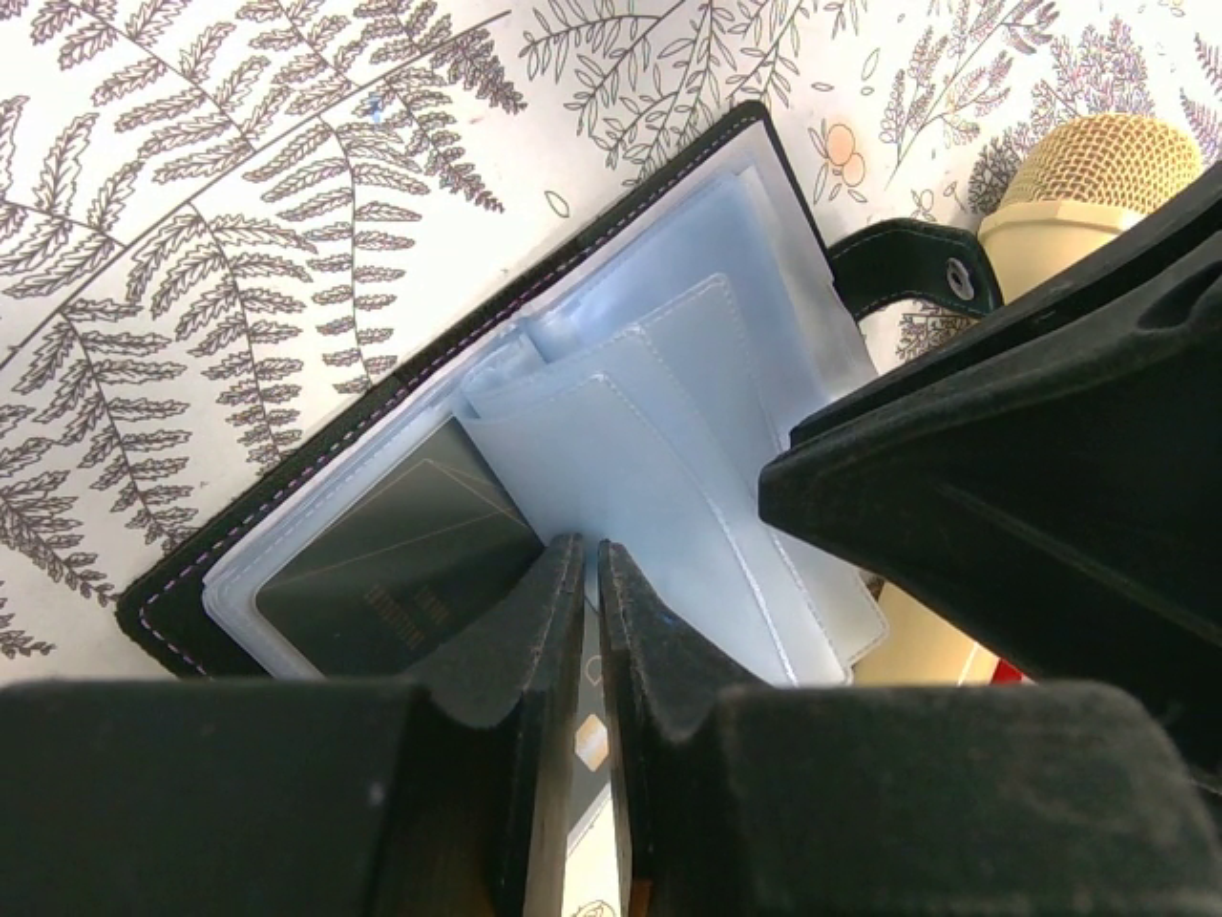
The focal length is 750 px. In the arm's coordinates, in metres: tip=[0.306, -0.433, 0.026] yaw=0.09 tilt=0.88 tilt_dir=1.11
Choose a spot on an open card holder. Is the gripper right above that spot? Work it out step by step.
Open card holder: at (650, 440)
Going straight down, the gripper lands at: (587, 555)
Error right in the image ≈ 0.015 m
Error up in the image ≈ 0.023 m
Image right, in the arm's axes = (cos(yaw), sin(yaw)) = (cos(0.09), sin(0.09)) = (0.996, 0.090)
Image up, in the arm's axes = (-sin(yaw), cos(yaw)) = (-0.090, 0.996)
Move = error right * image right + error up * image up = 0.015 * (0.996, 0.090) + 0.023 * (-0.090, 0.996) = (0.013, 0.024) m
Target = tip + move = (0.306, -0.433) + (0.013, 0.024) = (0.319, -0.409) m
Distance to move = sqrt(0.013^2 + 0.024^2) = 0.027 m
Lined up (within 0.02 m)? 0.027 >= 0.02, so no
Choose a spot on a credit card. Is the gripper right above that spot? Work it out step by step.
Credit card: at (589, 803)
Going straight down, the gripper lands at: (587, 555)
Error right in the image ≈ 0.002 m
Error up in the image ≈ -0.056 m
Image right, in the arm's axes = (cos(yaw), sin(yaw)) = (cos(0.09), sin(0.09)) = (0.996, 0.090)
Image up, in the arm's axes = (-sin(yaw), cos(yaw)) = (-0.090, 0.996)
Move = error right * image right + error up * image up = 0.002 * (0.996, 0.090) + (-0.056) * (-0.090, 0.996) = (0.007, -0.056) m
Target = tip + move = (0.306, -0.433) + (0.007, -0.056) = (0.313, -0.489) m
Distance to move = sqrt(0.007^2 + (-0.056)^2) = 0.056 m
Lined up (within 0.02 m)? 0.056 >= 0.02, so no
